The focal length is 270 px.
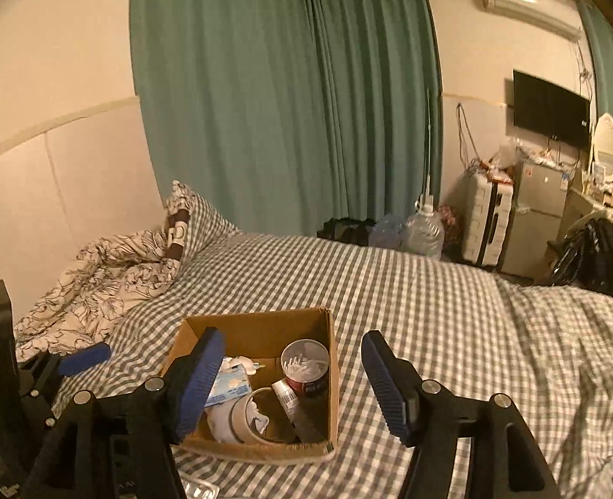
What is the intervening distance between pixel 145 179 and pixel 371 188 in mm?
1818

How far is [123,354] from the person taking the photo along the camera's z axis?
36.9 centimetres

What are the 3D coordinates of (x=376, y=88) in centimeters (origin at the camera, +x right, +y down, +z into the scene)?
(55.2, -124.5, 172.8)

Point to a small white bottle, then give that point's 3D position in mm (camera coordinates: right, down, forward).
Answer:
(287, 399), at (-22, 184, 289)

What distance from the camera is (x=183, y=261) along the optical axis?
0.58m

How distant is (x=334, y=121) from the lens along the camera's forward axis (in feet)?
6.42

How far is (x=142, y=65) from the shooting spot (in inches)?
23.42

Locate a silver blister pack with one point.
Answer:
(201, 498)

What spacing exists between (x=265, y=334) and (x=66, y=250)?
0.59 meters

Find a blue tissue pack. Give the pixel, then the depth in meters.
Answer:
[229,386], 0.290 meters

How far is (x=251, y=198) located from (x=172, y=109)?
623 mm

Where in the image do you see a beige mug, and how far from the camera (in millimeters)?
[242, 420], 250 millimeters

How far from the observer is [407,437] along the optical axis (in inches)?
2.67

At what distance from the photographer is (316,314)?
0.35 m

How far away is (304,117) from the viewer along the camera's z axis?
1.67 metres

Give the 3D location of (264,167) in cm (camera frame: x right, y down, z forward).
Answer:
(-21.8, -44.0, 135.6)

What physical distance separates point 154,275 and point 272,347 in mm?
341

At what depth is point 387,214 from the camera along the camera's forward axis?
2.18m

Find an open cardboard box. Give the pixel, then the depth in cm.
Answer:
(259, 328), 36.2 cm

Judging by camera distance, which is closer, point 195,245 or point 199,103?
point 195,245

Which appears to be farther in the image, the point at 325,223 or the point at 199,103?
the point at 325,223

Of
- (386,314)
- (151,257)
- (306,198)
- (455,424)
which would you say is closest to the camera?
(455,424)
